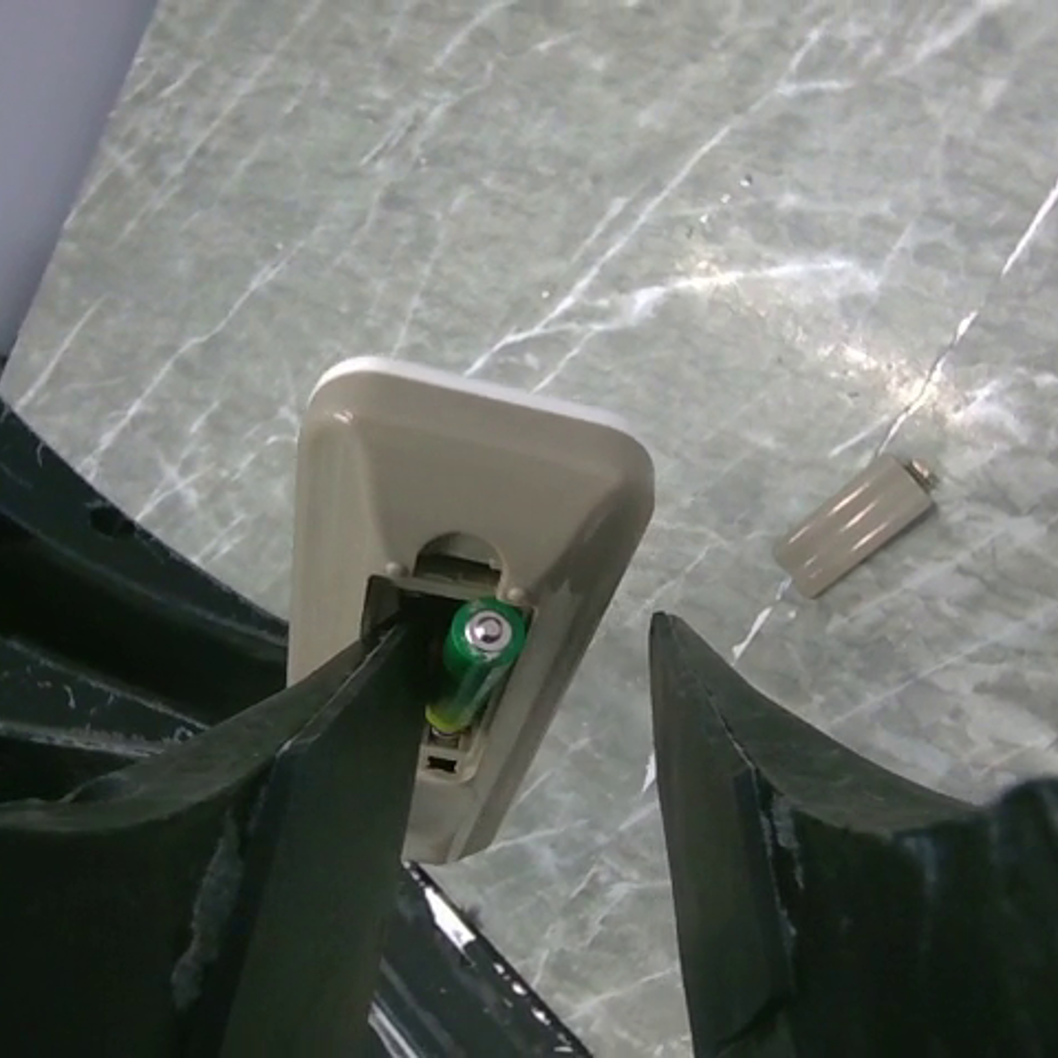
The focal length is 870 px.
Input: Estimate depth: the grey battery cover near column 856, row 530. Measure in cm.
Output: Approximately 30.5cm.
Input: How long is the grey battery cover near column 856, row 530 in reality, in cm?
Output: Approximately 6.0cm.
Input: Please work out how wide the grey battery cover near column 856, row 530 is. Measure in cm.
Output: Approximately 2.5cm.
